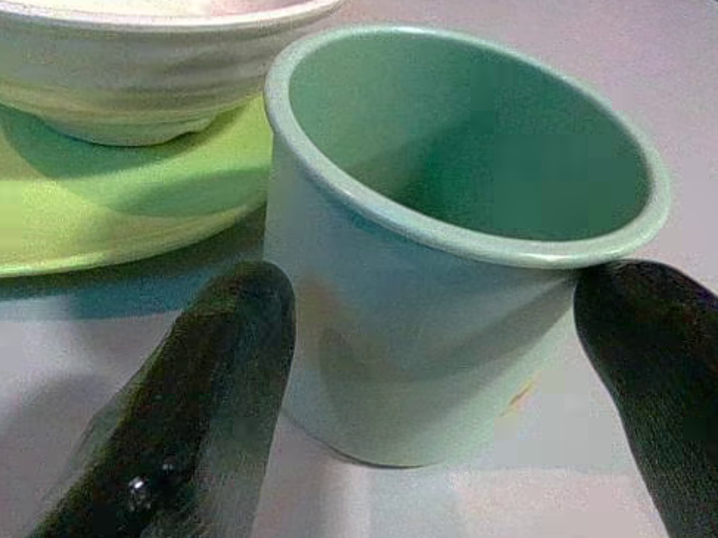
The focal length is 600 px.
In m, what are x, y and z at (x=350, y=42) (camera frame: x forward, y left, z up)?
(0.135, 0.002, 0.053)

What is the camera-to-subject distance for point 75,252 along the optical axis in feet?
0.52

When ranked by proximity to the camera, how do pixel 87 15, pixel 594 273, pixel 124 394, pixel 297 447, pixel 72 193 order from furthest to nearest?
pixel 72 193 > pixel 297 447 > pixel 87 15 > pixel 594 273 > pixel 124 394

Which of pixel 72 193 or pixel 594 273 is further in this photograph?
pixel 72 193

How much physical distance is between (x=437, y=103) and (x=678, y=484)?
113mm

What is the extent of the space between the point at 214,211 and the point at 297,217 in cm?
8.2

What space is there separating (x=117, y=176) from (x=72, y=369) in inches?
2.72

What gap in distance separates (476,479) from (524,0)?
0.39 m

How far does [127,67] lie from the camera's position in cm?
14.0

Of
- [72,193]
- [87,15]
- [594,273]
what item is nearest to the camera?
[594,273]

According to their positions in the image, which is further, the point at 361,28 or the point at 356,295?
the point at 361,28

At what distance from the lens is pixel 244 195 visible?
0.19 meters

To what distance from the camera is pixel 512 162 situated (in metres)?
0.16

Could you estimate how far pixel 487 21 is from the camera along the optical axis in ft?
1.25

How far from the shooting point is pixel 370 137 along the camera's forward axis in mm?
159

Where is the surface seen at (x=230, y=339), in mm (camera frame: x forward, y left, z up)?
(75, 16, -9)

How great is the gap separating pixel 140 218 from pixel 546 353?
0.401 ft

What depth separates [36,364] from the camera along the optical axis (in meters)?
0.15

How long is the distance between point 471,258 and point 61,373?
111 millimetres

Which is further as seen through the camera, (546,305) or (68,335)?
(68,335)

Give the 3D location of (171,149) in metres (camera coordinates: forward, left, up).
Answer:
(0.208, 0.065, 0.042)

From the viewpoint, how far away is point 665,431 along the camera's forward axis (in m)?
0.07

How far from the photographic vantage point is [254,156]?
0.669 feet
